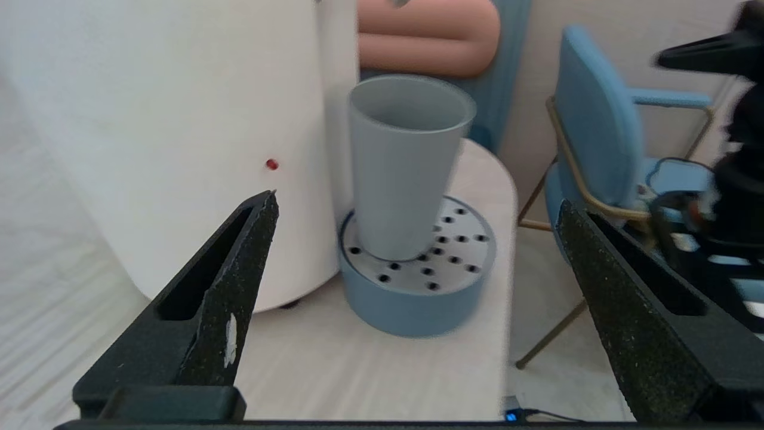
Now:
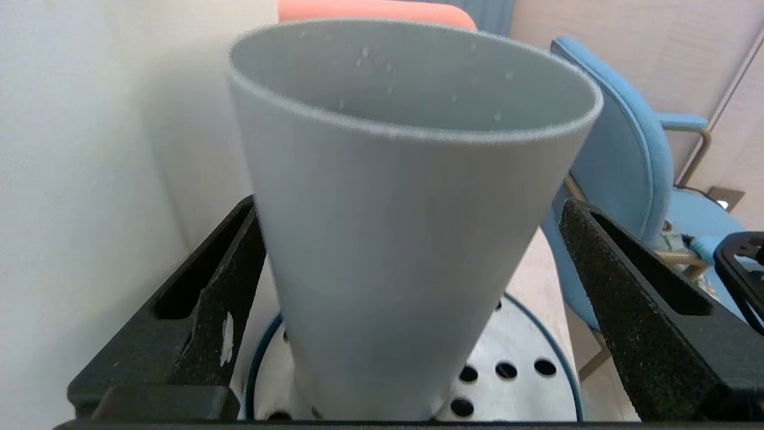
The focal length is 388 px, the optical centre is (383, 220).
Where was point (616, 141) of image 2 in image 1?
[599, 118]
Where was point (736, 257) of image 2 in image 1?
[662, 208]
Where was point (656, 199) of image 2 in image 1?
[628, 168]
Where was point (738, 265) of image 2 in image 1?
[661, 215]
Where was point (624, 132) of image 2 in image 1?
[604, 111]
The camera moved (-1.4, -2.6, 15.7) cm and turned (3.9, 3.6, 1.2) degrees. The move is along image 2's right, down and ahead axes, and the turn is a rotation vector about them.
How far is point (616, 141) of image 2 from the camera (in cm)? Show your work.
Match in image 1: (599, 118)
Lens distortion: small
Without the rotation = (599, 118) rotated by (-3.9, -3.6, -1.2) degrees = (563, 145)
Shift in x = 563 - 616 = -53 px
Pixels from centre = 563 - 383 = 180 px
Depth = (focal length * move right - pixels from centre * move ahead) / shift = (388 * (-1.4) - 180 * 15.7) / (-53) = (-543.2 - 2826) / (-53) = -3369.2 / (-53) = 63.6 cm
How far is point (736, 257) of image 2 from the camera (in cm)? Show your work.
Match in image 1: (662, 208)
Lens distortion: small
Without the rotation = (662, 208) rotated by (-3.9, -3.6, -1.2) degrees = (626, 229)
Shift in x = 626 - 736 = -110 px
Pixels from centre = 626 - 383 = 243 px
Depth = (focal length * move right - pixels from centre * move ahead) / shift = (388 * (-1.4) - 243 * 15.7) / (-110) = (-543.2 - 3815.1) / (-110) = -4358.3 / (-110) = 39.6 cm
